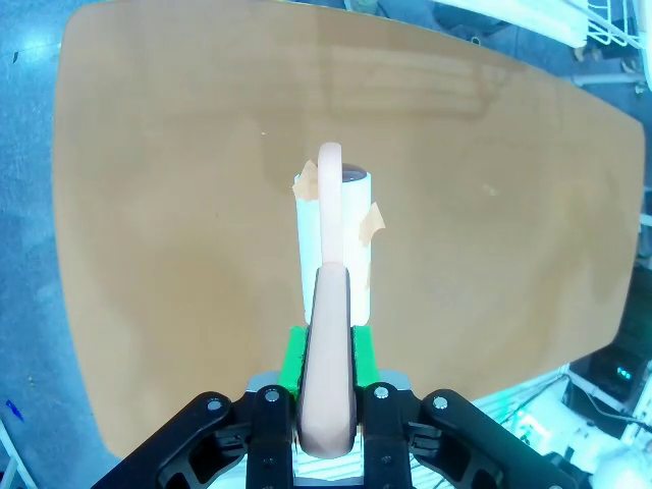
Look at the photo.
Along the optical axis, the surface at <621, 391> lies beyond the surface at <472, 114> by 121 cm.
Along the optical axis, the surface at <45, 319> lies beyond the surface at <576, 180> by 52 cm.
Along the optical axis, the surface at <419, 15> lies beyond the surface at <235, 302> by 79 cm.
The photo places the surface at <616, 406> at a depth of 143 cm.
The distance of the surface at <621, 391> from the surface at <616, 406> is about 40 cm.
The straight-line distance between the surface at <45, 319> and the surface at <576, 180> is 166 cm.
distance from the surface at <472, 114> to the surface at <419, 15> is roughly 105 cm
